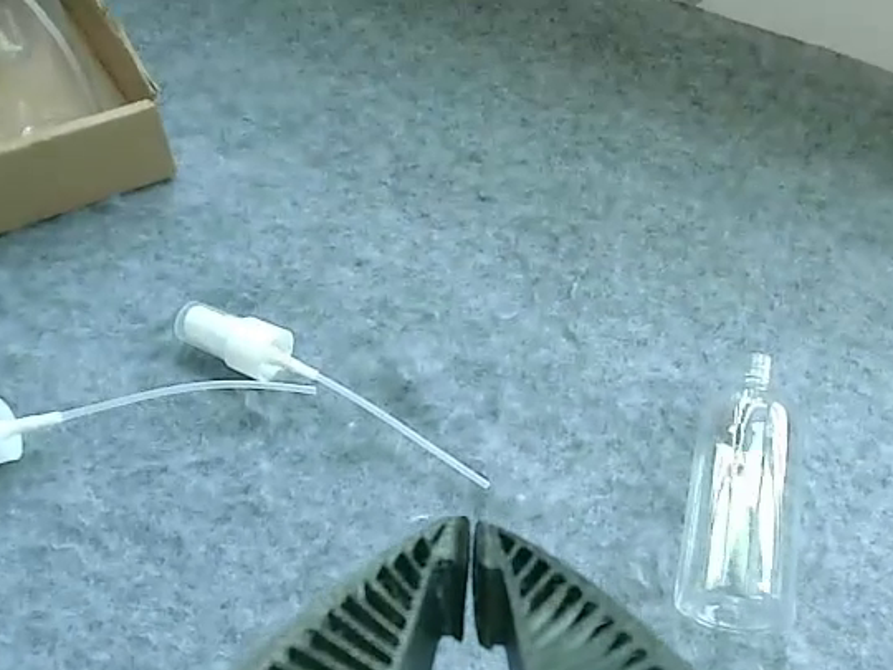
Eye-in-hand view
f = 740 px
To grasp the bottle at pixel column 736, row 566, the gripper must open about 4.6 centimetres.
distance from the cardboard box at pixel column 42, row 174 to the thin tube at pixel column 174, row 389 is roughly 10.2 centimetres
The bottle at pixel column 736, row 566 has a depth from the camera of 29.1 centimetres.
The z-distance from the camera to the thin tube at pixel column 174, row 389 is 29.0 centimetres.
